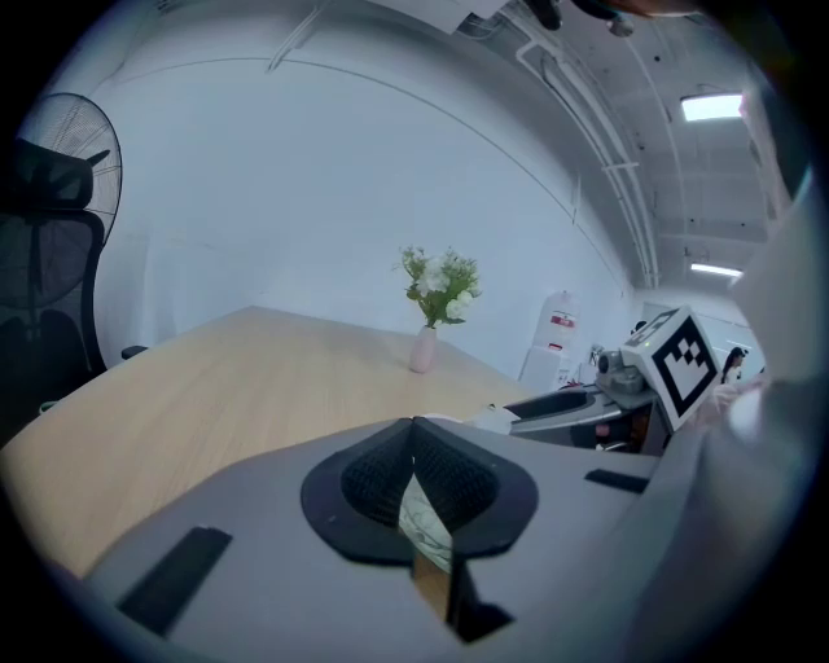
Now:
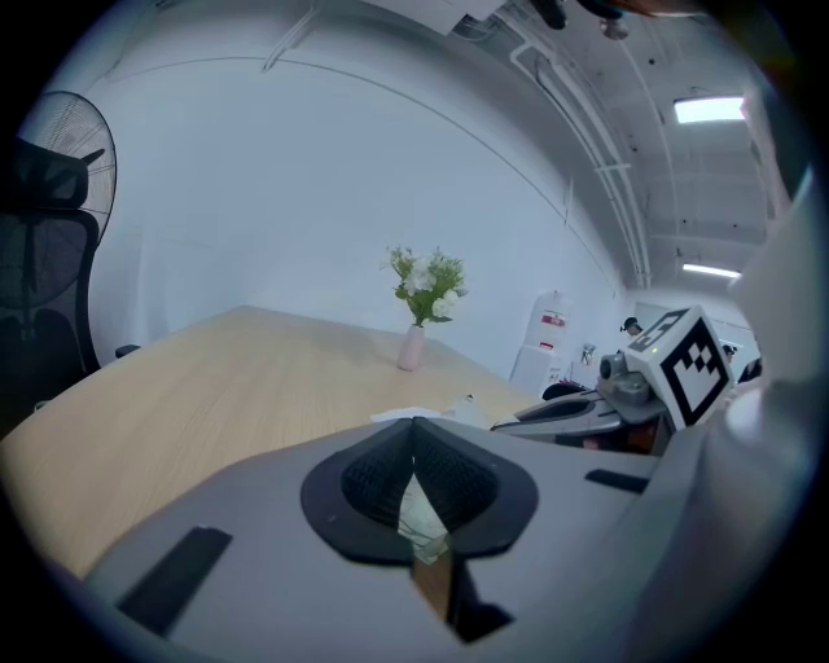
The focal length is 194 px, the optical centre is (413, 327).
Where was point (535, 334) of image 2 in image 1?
[544, 335]
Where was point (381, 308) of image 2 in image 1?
[391, 309]
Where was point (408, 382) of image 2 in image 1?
[421, 385]
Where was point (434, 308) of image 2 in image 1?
[448, 310]
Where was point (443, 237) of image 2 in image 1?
[452, 237]
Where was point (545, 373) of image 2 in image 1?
[554, 375]
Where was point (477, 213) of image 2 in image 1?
[486, 212]
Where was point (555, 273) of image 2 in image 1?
[563, 273]
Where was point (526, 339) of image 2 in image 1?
[535, 340]
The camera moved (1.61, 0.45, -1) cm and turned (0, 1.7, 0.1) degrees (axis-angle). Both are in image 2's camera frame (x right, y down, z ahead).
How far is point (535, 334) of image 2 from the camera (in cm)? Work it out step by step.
Match in image 1: (544, 335)
Lens distortion: too large to triangulate
Estimated depth ~ 142.7 cm
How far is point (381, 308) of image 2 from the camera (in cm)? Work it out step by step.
Match in image 1: (391, 309)
Lens distortion: small
Corrected for the turn = (391, 309) rotated by (0, -1.7, -0.1) degrees = (385, 309)
Disparity in x = 385 - 381 = 4 px, too small to triangulate
Estimated depth ~ 96.2 cm
